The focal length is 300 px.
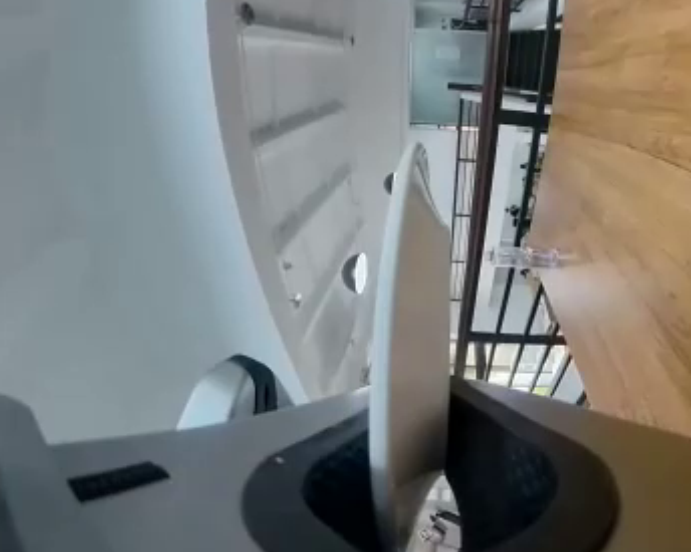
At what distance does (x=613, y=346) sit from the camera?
1.406 ft

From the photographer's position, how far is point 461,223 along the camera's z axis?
620.2cm

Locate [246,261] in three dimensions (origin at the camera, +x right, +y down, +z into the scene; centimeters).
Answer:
(-54.2, -6.9, 171.0)

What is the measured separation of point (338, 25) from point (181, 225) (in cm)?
517.9

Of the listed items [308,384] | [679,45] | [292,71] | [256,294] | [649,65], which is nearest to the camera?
[679,45]

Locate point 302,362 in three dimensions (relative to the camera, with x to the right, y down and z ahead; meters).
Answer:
(-0.342, 0.659, 2.405)

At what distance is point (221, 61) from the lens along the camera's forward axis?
1150 millimetres

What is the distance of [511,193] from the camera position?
544.5cm

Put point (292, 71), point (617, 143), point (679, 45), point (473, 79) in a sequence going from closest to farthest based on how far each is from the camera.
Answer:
point (679, 45) < point (617, 143) < point (292, 71) < point (473, 79)

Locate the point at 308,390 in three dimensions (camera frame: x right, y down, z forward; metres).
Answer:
(-0.324, 0.926, 2.524)

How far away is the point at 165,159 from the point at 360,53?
5.346 metres

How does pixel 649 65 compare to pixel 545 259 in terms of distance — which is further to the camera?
pixel 545 259

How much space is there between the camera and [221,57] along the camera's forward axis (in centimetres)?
114.2

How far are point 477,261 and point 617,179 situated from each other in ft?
3.010

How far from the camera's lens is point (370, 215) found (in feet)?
22.151

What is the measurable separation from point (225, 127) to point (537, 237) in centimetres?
139.1

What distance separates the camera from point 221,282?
1.906 m

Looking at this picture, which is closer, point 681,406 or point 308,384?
point 681,406

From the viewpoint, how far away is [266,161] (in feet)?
12.080

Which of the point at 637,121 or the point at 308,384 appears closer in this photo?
the point at 637,121

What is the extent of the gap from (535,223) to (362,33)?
601.7 centimetres

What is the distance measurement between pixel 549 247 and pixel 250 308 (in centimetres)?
170.8

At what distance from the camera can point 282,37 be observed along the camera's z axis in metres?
3.275
